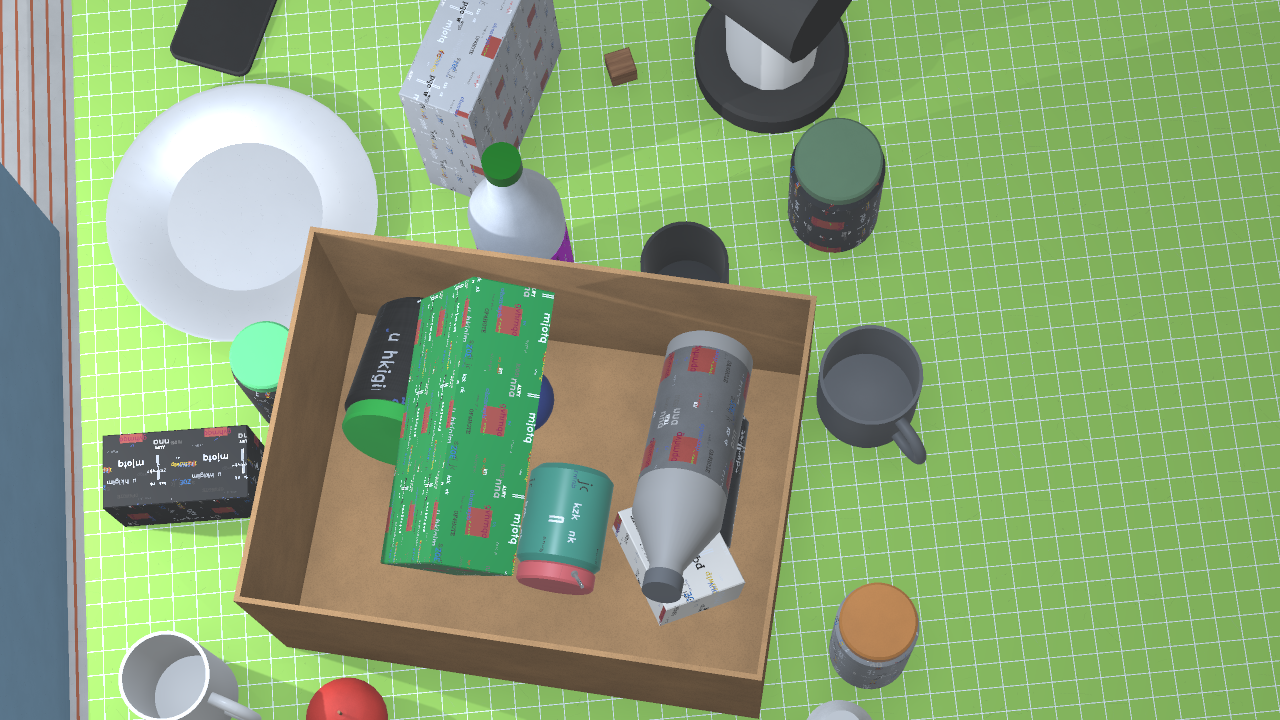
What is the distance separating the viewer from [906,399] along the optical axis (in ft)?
6.603

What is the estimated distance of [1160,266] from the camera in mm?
2040

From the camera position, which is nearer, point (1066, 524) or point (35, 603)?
point (1066, 524)

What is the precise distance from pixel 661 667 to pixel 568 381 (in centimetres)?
35.8

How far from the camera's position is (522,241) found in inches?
73.09

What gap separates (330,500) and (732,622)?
1.174 ft

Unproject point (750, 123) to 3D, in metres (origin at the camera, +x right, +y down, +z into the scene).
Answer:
(0.097, -0.208, 2.068)

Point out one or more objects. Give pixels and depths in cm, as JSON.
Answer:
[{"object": "bottle", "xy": [689, 455], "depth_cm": 178.4}, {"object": "jar", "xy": [563, 527], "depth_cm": 192.3}]

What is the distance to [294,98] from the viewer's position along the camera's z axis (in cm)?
209.7

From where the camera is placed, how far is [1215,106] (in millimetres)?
2079

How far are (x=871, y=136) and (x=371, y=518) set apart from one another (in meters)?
0.530

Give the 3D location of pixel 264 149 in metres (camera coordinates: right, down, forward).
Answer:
(-0.334, -0.187, 2.099)

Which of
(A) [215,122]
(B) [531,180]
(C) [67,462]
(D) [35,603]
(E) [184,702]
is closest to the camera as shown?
(B) [531,180]

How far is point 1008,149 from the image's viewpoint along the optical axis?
2075 mm

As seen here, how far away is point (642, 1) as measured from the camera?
2.128 metres

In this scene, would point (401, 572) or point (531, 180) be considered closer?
point (531, 180)

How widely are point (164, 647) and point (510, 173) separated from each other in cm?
49.7

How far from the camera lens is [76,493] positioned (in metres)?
2.973
